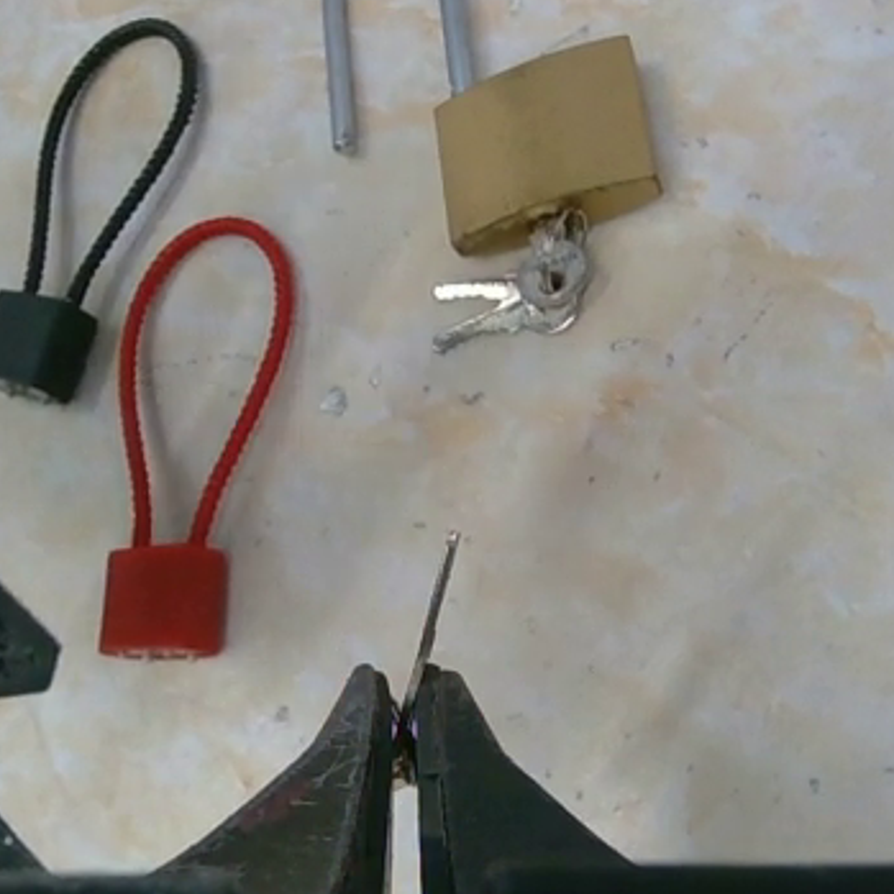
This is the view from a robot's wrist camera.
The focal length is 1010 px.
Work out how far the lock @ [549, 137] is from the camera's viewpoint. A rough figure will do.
approximately 26 centimeters
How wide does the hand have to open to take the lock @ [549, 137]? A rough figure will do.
approximately 6 centimeters
